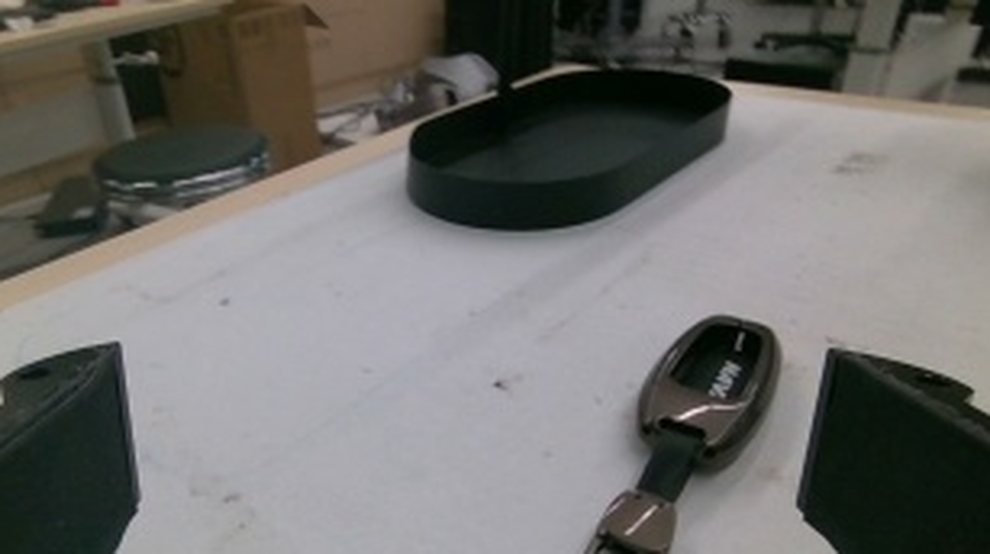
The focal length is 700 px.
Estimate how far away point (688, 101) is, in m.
0.57
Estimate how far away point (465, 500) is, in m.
0.24
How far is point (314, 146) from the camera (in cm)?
249.5
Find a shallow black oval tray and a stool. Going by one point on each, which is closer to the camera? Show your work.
Shallow black oval tray: pixel (536, 159), depth ≈ 51.2 cm
Stool: pixel (185, 165), depth ≈ 117.8 cm
Compare the depths: 51.2 < 117.8
Closer: shallow black oval tray
